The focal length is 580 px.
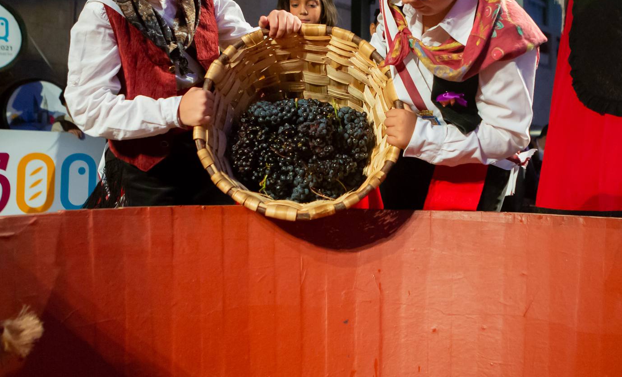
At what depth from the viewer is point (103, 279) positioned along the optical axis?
83 centimetres

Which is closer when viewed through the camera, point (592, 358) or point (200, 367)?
point (592, 358)

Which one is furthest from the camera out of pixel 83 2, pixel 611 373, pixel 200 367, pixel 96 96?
pixel 83 2

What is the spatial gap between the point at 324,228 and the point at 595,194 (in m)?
0.59

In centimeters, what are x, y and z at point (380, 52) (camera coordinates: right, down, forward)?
(15, -29, 121)

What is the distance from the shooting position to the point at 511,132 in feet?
3.08

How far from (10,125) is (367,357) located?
12.1 ft

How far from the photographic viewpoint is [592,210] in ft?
3.65

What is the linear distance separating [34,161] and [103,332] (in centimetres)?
180

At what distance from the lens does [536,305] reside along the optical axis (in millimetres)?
797

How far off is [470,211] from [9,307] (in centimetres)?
62

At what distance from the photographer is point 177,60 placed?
1130 millimetres

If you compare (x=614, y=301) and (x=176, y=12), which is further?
(x=176, y=12)

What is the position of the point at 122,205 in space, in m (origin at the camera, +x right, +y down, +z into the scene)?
(-0.37, 0.03, 1.19)

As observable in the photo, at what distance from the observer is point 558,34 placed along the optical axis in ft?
30.4

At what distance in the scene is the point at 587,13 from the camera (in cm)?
117

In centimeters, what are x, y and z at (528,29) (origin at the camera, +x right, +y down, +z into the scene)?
(38, -28, 95)

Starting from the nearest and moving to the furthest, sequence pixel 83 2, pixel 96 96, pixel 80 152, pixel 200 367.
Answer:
pixel 200 367 → pixel 96 96 → pixel 80 152 → pixel 83 2

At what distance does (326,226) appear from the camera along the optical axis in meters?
0.91

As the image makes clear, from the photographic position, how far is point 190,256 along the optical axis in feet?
2.90

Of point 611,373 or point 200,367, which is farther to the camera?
point 200,367

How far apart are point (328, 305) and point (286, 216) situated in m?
0.18

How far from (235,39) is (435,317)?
31.7 inches
